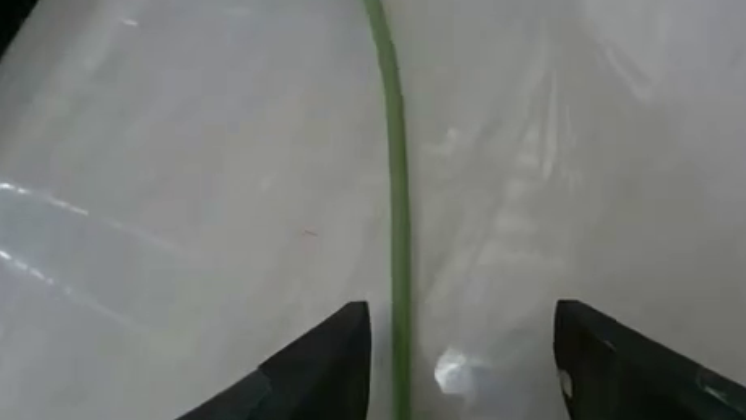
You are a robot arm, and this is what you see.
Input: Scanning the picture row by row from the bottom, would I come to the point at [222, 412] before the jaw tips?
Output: yes
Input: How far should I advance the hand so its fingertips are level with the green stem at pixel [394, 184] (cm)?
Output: 3.2 cm
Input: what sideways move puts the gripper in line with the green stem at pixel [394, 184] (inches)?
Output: left: 0.6 in
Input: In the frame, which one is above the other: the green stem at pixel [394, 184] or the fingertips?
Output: the green stem at pixel [394, 184]
